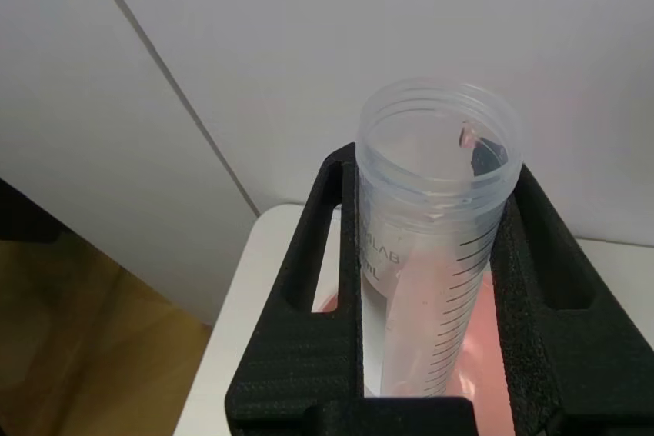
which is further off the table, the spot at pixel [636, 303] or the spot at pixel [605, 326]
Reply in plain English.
Of the spot at pixel [636, 303] and the spot at pixel [605, 326], the spot at pixel [605, 326] is higher.

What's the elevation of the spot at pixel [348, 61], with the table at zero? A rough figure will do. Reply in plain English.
Measured up from the table, the spot at pixel [348, 61] is at 18cm.

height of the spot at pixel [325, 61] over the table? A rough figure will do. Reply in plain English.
Relative to the table, the height of the spot at pixel [325, 61] is 18cm.

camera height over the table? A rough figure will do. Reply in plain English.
The lens's height over the table is 38cm.

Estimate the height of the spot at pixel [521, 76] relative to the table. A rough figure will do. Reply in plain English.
Relative to the table, the height of the spot at pixel [521, 76] is 17cm.

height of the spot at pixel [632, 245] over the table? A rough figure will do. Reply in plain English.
Measured up from the table, the spot at pixel [632, 245] is at 0cm.

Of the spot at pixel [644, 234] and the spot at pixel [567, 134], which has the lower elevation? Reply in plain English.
Of the spot at pixel [644, 234] and the spot at pixel [567, 134], the spot at pixel [644, 234] is lower.

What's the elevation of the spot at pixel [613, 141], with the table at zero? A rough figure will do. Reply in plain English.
Relative to the table, the height of the spot at pixel [613, 141] is 12cm.

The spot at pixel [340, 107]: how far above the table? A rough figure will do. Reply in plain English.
Measured up from the table, the spot at pixel [340, 107] is at 14cm.

